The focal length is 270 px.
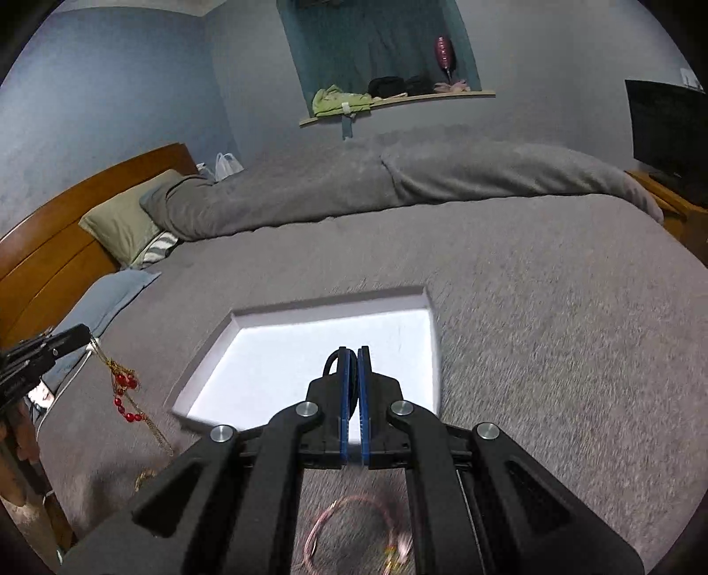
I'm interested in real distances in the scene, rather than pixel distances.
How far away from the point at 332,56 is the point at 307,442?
296.3 centimetres

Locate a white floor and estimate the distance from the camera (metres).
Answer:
[249,333], 0.383 metres

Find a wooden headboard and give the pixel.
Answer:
(67,230)

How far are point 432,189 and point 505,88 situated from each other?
1865mm

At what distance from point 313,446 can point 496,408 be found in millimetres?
187

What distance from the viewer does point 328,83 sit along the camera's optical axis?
6.496 ft

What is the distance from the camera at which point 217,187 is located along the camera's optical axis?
1137 mm

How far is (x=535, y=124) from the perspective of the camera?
59.68 inches

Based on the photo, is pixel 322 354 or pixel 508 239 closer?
pixel 322 354

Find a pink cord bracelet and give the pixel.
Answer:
(350, 527)

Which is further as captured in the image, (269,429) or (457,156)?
(457,156)

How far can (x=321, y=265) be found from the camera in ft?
1.645

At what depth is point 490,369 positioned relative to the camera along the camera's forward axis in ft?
0.734

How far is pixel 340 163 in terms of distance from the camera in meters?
0.848

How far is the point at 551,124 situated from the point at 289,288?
242.2 centimetres

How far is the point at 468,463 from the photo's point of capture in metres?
0.064

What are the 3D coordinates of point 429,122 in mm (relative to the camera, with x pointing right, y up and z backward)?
(609, 1313, -1776)

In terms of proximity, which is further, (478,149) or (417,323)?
(478,149)

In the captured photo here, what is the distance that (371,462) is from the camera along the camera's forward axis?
0.067 meters

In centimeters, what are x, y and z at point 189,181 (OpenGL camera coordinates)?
(-81.0, 54.4, -111.0)
